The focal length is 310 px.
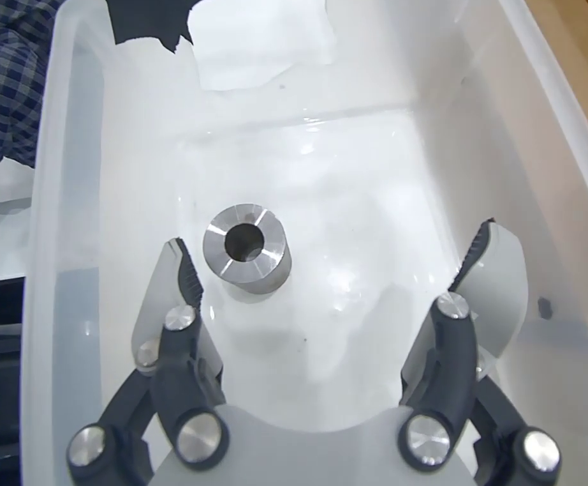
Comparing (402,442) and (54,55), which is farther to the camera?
(54,55)

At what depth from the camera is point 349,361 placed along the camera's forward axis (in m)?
0.18

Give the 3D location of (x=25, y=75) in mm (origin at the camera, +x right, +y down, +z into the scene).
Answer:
(-310, -192, 349)

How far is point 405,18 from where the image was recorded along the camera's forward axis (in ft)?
0.48

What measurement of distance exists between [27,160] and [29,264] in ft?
1.53

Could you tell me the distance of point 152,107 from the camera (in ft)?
0.62

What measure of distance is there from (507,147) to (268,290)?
0.14 meters

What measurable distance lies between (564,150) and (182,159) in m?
0.21

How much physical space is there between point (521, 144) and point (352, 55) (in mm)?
104

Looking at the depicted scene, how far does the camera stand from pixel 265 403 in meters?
0.17

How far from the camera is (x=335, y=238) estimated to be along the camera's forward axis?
0.636 feet

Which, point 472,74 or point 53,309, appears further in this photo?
point 472,74

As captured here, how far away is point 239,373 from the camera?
179mm

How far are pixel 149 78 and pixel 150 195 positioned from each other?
0.07 metres

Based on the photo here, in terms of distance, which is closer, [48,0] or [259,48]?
[259,48]

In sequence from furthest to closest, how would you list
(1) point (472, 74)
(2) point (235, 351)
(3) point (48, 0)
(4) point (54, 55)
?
1. (3) point (48, 0)
2. (2) point (235, 351)
3. (1) point (472, 74)
4. (4) point (54, 55)

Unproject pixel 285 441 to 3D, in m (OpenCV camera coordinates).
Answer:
(-0.002, 0.038, 0.059)

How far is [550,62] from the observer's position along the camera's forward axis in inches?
4.04

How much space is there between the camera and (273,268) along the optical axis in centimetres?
13.9

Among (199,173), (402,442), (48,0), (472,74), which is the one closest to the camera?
(402,442)

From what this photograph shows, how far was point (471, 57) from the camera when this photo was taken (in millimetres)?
141

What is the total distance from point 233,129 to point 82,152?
0.359ft

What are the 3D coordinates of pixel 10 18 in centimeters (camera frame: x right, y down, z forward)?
(-37.1, -29.0, 38.0)
